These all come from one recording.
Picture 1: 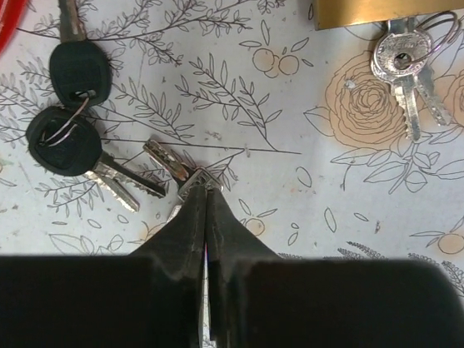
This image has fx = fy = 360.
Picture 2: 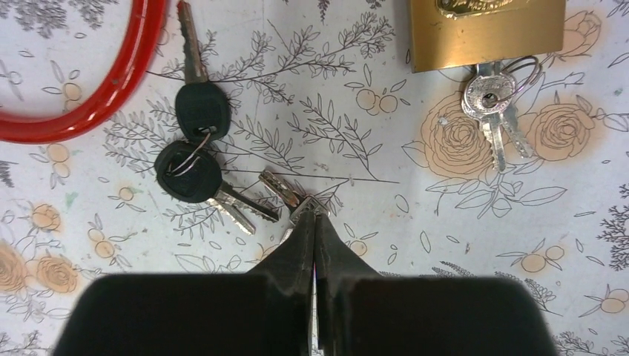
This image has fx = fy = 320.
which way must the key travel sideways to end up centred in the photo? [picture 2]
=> Right.
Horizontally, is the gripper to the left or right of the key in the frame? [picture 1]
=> Right.
